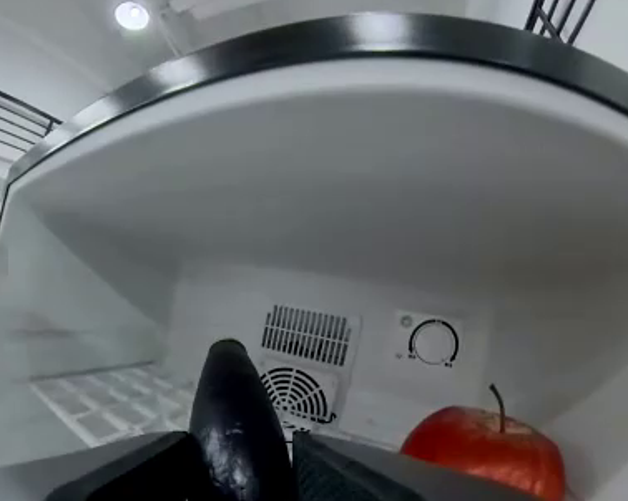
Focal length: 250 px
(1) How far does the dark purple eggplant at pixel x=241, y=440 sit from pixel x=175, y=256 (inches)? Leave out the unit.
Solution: 9.7
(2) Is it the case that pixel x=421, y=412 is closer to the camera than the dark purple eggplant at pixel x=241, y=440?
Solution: no
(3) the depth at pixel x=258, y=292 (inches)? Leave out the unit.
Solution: 10.2
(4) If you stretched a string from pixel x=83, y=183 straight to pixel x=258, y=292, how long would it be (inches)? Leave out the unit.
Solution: 7.6
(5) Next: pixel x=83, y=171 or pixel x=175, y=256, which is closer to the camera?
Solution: pixel x=83, y=171
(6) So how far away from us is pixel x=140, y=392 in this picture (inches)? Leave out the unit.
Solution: 6.4
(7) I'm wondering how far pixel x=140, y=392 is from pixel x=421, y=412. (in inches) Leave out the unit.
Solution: 10.3
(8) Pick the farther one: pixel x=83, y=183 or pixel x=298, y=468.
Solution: pixel x=83, y=183
